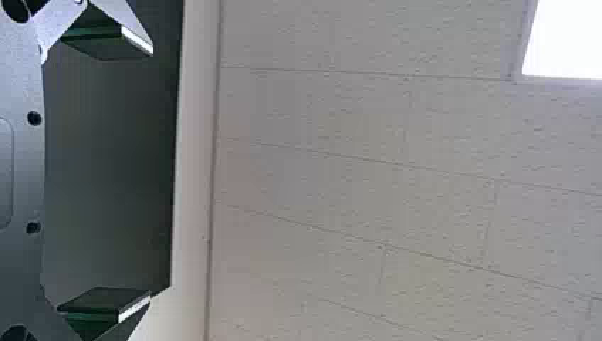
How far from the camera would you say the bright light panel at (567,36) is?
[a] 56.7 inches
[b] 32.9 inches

[b] 32.9 inches

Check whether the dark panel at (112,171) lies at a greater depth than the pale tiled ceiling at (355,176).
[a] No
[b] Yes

[a] No

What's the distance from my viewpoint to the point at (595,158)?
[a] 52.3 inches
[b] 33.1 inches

[b] 33.1 inches

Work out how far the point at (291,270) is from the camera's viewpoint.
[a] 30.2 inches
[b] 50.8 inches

[b] 50.8 inches

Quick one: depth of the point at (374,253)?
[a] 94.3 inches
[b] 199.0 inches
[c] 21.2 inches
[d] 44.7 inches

[d] 44.7 inches

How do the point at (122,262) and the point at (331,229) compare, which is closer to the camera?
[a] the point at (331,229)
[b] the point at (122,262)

[b] the point at (122,262)

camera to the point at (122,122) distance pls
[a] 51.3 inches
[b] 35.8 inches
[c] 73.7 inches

[b] 35.8 inches

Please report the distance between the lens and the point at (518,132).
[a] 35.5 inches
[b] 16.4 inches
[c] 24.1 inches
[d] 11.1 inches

[a] 35.5 inches

